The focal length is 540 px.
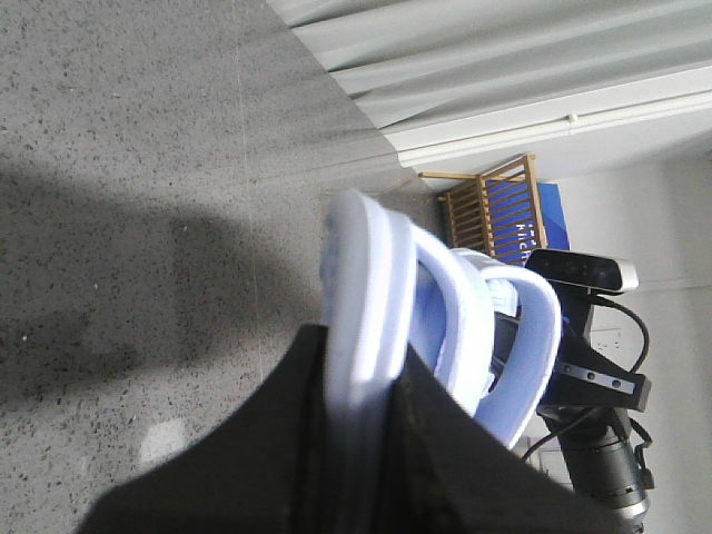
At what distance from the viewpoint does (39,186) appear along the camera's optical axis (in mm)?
277

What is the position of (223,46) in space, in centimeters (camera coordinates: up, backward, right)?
(17.9, -50.0, -12.2)

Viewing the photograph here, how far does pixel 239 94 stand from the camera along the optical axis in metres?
0.517

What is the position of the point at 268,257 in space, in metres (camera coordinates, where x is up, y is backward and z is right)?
(-0.014, -0.518, -0.084)

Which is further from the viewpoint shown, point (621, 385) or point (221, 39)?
point (221, 39)

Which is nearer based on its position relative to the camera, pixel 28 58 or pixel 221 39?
pixel 28 58

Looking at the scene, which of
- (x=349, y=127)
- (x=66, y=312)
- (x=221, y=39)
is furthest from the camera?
(x=349, y=127)

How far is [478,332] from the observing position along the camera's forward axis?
15.3 centimetres

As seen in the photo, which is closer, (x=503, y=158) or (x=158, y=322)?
(x=158, y=322)

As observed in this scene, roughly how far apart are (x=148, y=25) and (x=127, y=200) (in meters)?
0.140

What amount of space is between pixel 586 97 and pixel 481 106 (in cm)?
20.1

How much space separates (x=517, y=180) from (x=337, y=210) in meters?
1.606

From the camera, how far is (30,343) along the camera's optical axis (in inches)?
10.14

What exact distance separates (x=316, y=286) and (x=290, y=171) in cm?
13.4

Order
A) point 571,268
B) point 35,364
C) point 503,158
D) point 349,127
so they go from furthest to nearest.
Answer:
point 503,158
point 349,127
point 571,268
point 35,364

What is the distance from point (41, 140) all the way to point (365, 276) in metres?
0.250

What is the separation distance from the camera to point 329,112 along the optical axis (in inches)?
31.11

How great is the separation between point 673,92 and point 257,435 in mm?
1241

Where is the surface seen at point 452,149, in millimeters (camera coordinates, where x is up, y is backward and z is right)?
(212, -1248, 218)

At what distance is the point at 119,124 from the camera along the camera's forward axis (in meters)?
0.344

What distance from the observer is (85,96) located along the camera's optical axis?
319 millimetres

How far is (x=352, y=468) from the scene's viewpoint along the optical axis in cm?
9.8

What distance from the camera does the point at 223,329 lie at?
16.56 inches
